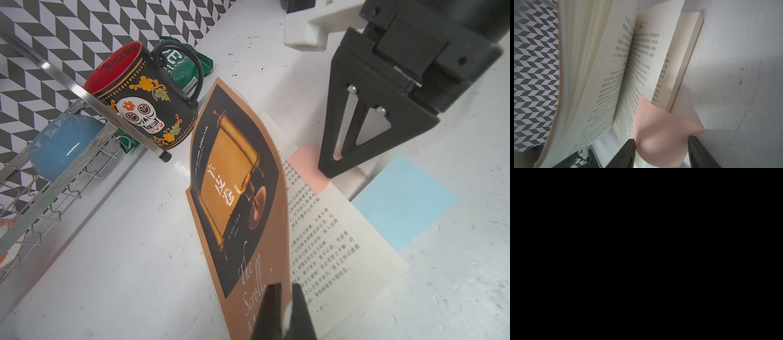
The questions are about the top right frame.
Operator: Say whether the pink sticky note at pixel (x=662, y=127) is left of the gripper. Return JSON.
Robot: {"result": false}
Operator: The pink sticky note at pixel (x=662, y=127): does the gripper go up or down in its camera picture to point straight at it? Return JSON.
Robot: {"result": "up"}
